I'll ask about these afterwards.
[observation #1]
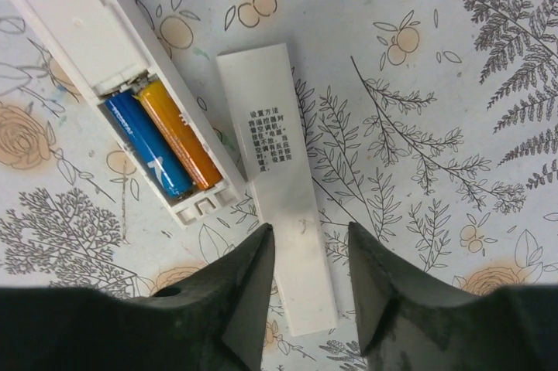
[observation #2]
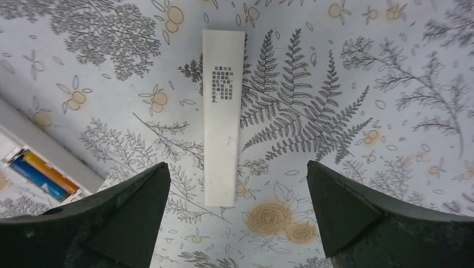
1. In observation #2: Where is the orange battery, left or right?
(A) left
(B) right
A
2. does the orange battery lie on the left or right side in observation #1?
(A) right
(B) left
B
